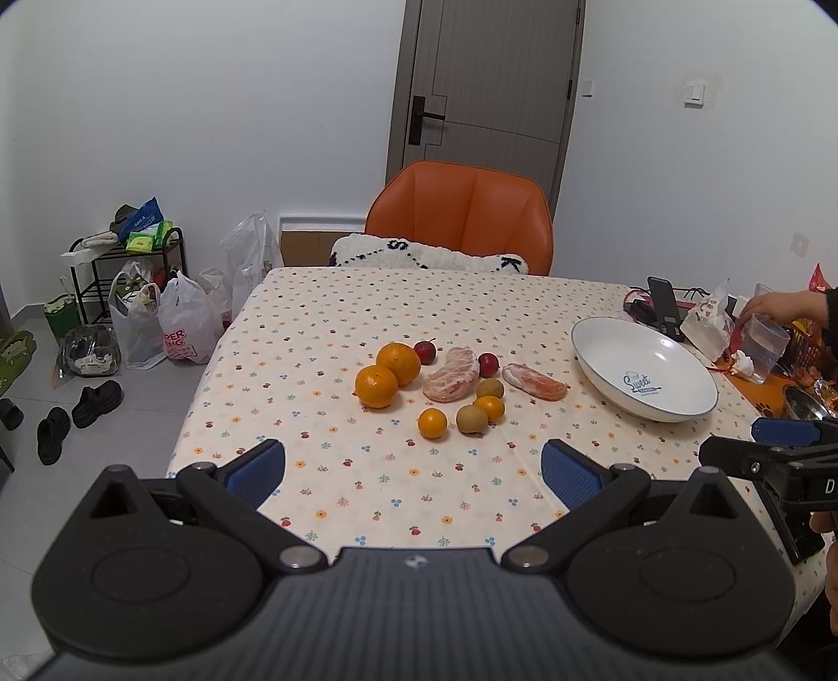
The true width of the small orange fruit located at (376, 384) is 38 millimeters.
The white plate located at (641, 370) appears at a camera distance of 451 millimeters.
Between the small orange fruit located at (376, 384) and the red fruit located at (487, 360), the greater distance from the camera belongs to the red fruit.
